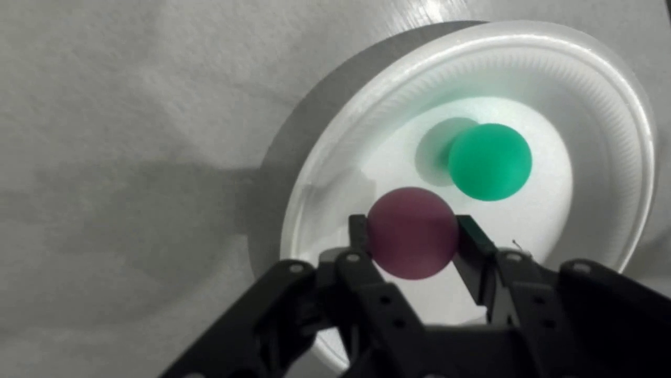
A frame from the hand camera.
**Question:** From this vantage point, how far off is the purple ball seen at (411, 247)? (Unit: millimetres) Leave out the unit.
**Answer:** 147

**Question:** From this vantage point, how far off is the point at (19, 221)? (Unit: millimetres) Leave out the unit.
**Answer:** 176

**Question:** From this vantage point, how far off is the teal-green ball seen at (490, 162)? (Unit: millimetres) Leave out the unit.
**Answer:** 180

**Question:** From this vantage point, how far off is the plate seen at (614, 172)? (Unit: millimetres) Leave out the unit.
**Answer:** 223

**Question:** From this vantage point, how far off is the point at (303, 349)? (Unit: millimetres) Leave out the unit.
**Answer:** 119

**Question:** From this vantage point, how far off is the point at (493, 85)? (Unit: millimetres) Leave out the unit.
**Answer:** 193

